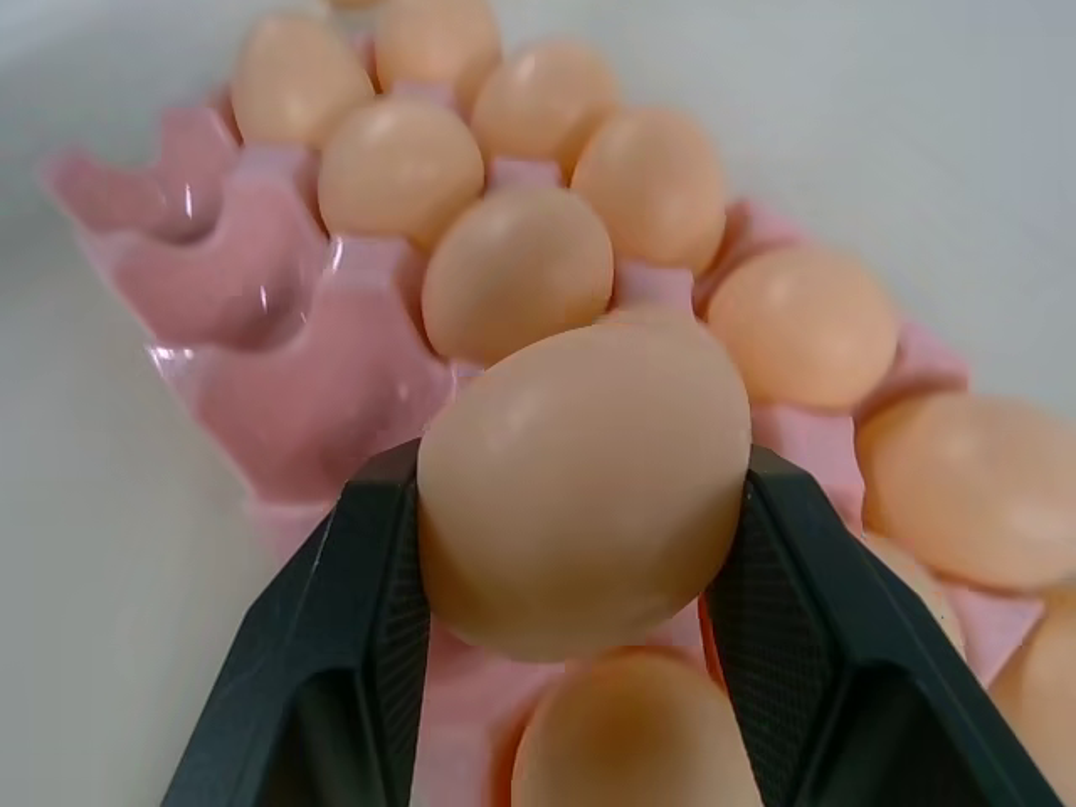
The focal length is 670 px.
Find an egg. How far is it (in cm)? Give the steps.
Pixel: (587, 488)
Edges: (425, 511), (747, 460)
Apparent size = √((747 - 425)² + (511 - 460)²) = 326 px
Physical size ≈ 3.8 cm
Depth = focal length × physical size / apparent size = 670 × 3.8 / 326 = 7.8 cm
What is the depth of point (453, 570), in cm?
7.6
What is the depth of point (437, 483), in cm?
7.6
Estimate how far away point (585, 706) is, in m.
0.092
